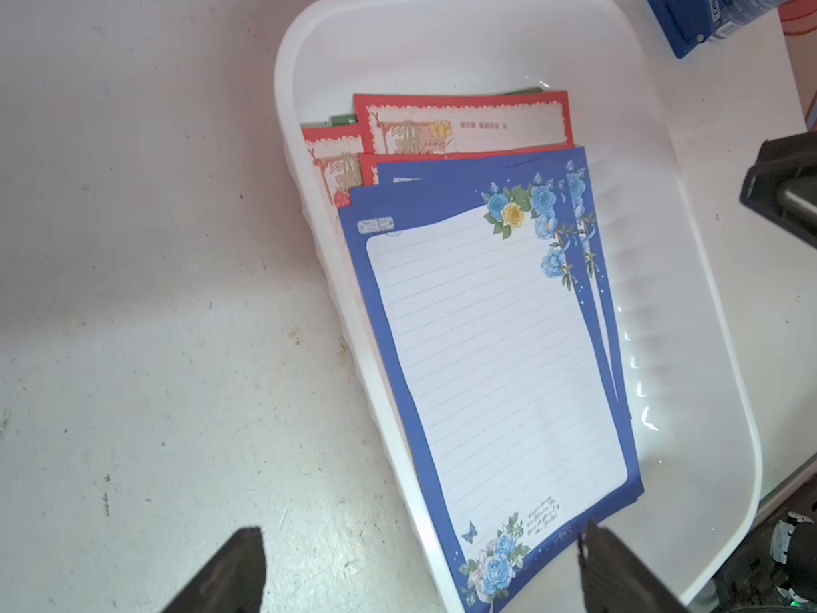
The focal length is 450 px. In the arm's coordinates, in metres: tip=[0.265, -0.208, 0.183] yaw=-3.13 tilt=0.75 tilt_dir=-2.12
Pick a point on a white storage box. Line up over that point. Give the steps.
White storage box: at (494, 35)
Spot straight below the gripper: (283, 443)
Gap right in the image ≈ 0.112 m
Gap up in the image ≈ 0.231 m
Image right, in the arm's axes = (cos(yaw), sin(yaw)) = (cos(-3.13), sin(-3.13)) = (-1.000, -0.012)
Image up, in the arm's axes = (-sin(yaw), cos(yaw)) = (0.012, -1.000)
Move = gap right · image right + gap up · image up = 0.112 · (-1.000, -0.012) + 0.231 · (0.012, -1.000) = (-0.109, -0.232) m
New position = tip + move = (0.265, -0.208) + (-0.109, -0.232) = (0.156, -0.440) m
Distance to move = √((-0.109)² + (-0.232)²) = 0.256 m
Lined up before moving (within 0.02 m)? 0.256 ≥ 0.02, so no
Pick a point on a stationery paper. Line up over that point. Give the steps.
Stationery paper: at (467, 252)
Spot straight below the gripper: (283, 443)
Gap right in the image ≈ 0.114 m
Gap up in the image ≈ 0.110 m
Image right, in the arm's axes = (cos(yaw), sin(yaw)) = (cos(-3.13), sin(-3.13)) = (-1.000, -0.012)
Image up, in the arm's axes = (-sin(yaw), cos(yaw)) = (0.012, -1.000)
Move = gap right · image right + gap up · image up = 0.114 · (-1.000, -0.012) + 0.110 · (0.012, -1.000) = (-0.113, -0.111) m
New position = tip + move = (0.265, -0.208) + (-0.113, -0.111) = (0.152, -0.319) m
Distance to move = √((-0.113)² + (-0.111)²) = 0.158 m
Lined up before moving (within 0.02 m)? 0.158 ≥ 0.02, so no
